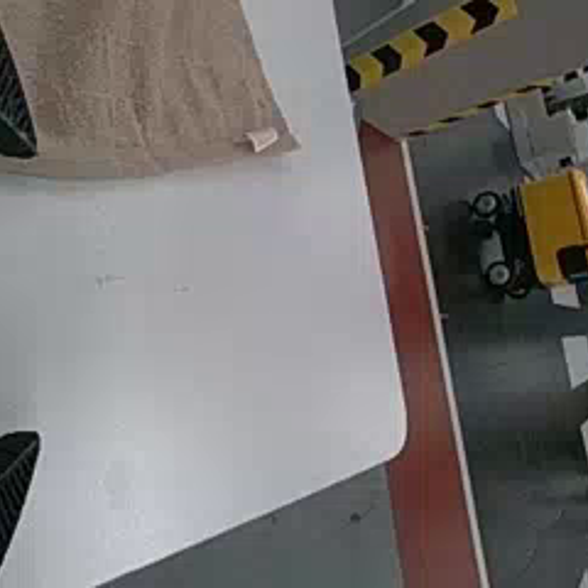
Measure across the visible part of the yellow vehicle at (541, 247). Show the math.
Physical size ≈ 71.5 cm
Edge pixels: (526, 186), (551, 285)
Apparent size = sqrt((551 - 526)^2 + (285 - 186)^2) = 102 px
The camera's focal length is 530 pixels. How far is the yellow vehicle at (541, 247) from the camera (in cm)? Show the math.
Distance from the camera = focal length * physical size / apparent size = 530 * 71.5 / 102 = 371.5 cm
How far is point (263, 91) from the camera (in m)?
0.389
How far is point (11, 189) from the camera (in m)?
0.237
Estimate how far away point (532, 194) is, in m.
3.666
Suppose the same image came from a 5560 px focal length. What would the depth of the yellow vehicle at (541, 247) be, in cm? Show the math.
Distance from the camera = focal length * physical size / apparent size = 5560 * 71.5 / 102 = 3897.5 cm
